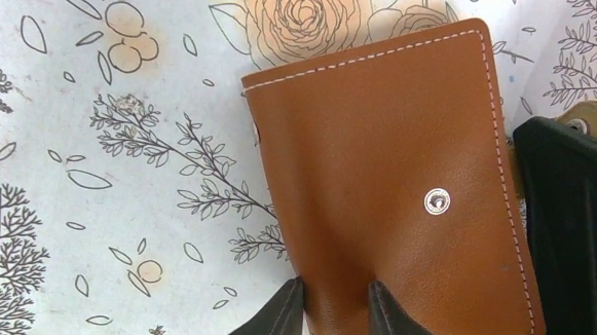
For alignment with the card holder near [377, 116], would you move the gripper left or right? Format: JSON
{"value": "right"}
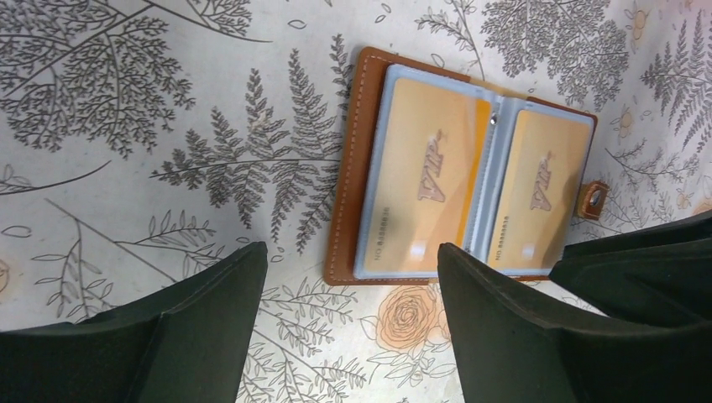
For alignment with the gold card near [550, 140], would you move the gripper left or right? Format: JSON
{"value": "right"}
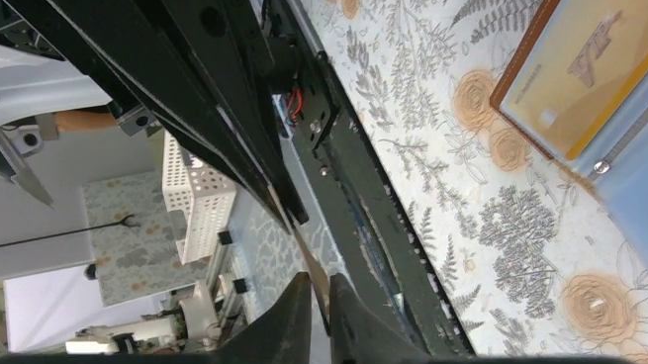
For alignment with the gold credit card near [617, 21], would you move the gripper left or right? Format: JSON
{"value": "right"}
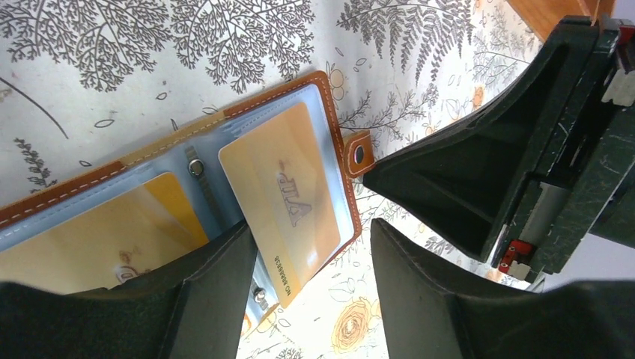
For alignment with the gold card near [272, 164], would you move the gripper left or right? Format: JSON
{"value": "left"}
